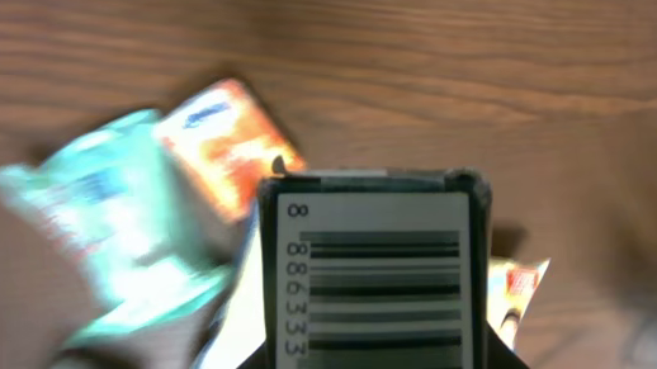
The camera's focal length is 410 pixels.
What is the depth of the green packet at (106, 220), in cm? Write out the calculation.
True size ~ 11.0 cm
Edges: (70, 143), (155, 323)
Apparent size = sqrt((155 - 70)**2 + (323 - 143)**2) = 199 px
Distance from the camera = focal length * true size / apparent size = 410 * 11.0 / 199 = 22.7 cm
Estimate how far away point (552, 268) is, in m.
0.340
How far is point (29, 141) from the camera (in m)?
0.239
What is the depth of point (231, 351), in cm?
23.8
